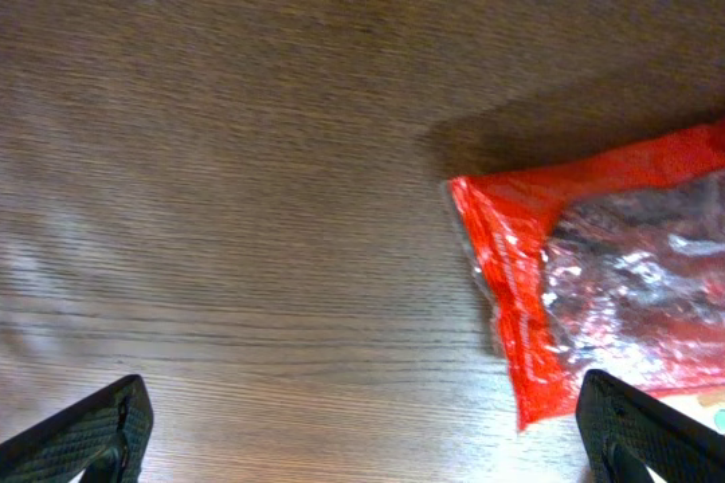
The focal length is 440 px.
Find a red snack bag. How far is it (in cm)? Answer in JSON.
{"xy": [633, 240], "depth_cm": 13.6}
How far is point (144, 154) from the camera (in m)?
0.154
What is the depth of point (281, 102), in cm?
14.7
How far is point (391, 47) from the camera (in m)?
0.140
